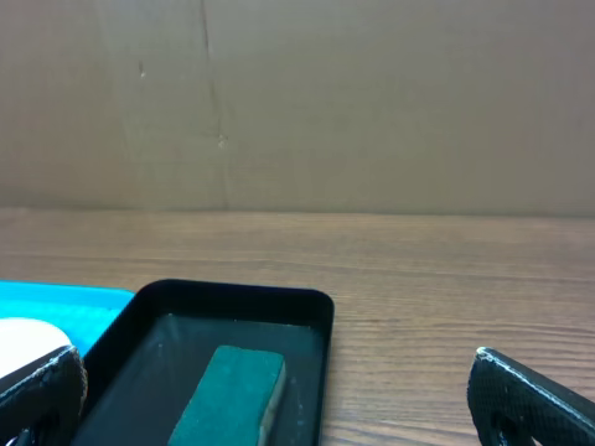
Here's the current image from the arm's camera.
**Report the depth value at point (448,98).**
54.0 centimetres

**Of point (475,257) and point (428,376), is the latter farther from the camera?**
no

**So is point (234,408) further from the camera than 10 centimetres, would you say?**
yes

